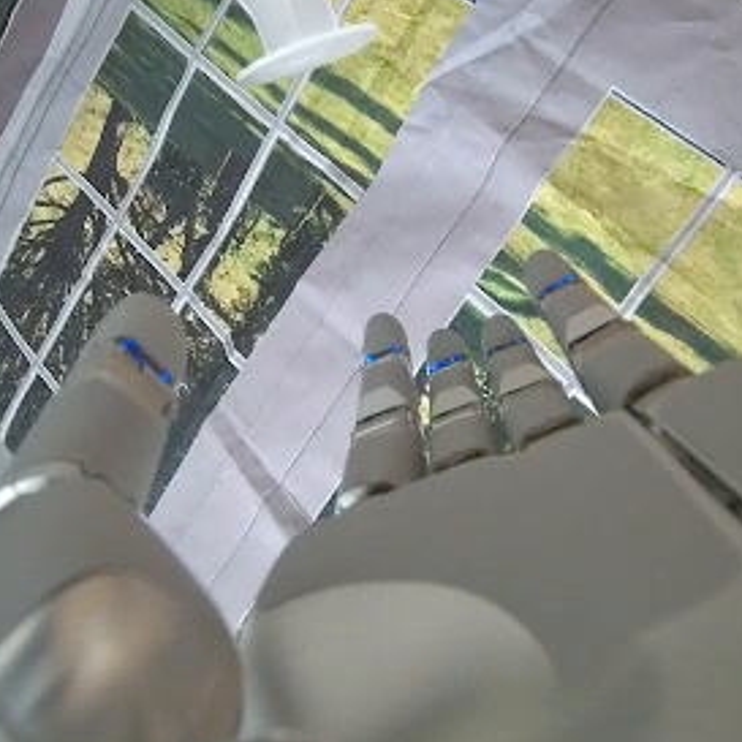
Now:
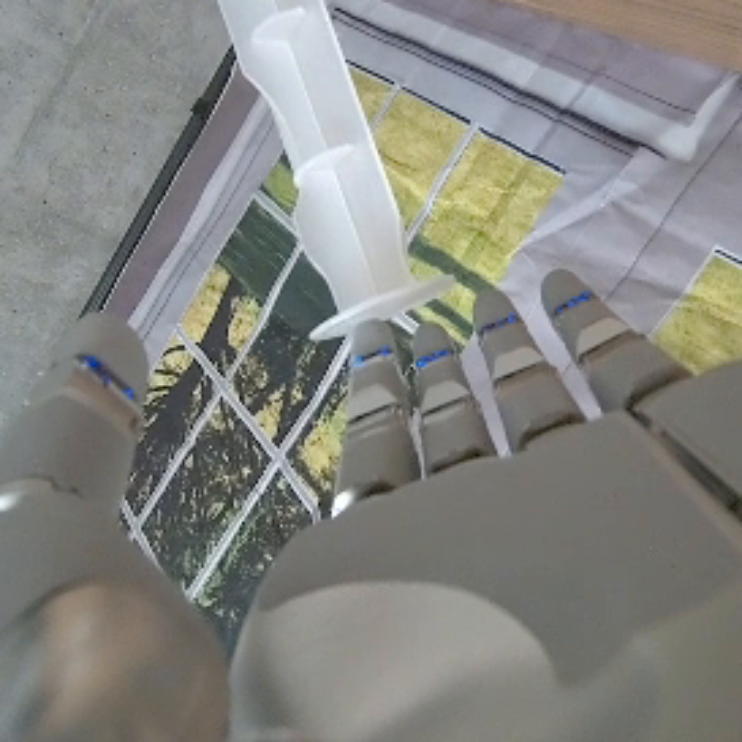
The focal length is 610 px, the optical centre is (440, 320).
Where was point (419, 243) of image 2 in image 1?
[325, 71]
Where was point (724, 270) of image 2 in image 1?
[617, 111]
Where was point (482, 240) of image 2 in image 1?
[389, 70]
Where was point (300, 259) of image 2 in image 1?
[192, 79]
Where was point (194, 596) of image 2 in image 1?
hidden
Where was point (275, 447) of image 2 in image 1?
[181, 281]
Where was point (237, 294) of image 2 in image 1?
[123, 120]
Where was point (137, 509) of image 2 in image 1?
[36, 346]
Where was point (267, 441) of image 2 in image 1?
[172, 276]
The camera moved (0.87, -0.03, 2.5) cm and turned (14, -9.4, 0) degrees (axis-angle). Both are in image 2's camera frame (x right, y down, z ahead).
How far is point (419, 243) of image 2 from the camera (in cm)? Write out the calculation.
Same point in image 1: (325, 71)
Lens distortion: small, but non-square pixels can throw off triangulation
Depth ~ 62.6 cm
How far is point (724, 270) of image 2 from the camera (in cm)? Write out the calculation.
Same point in image 1: (617, 111)
Lens distortion: small, but non-square pixels can throw off triangulation
Depth ~ 46.5 cm
